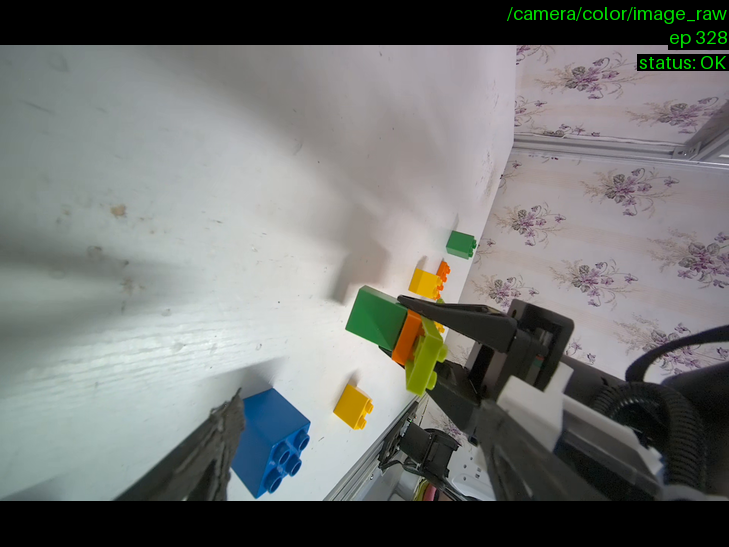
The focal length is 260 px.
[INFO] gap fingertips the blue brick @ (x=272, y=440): 7.6 centimetres
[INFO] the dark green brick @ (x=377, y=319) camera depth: 19.2 centimetres
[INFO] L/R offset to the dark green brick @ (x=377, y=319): right: 1.3 centimetres
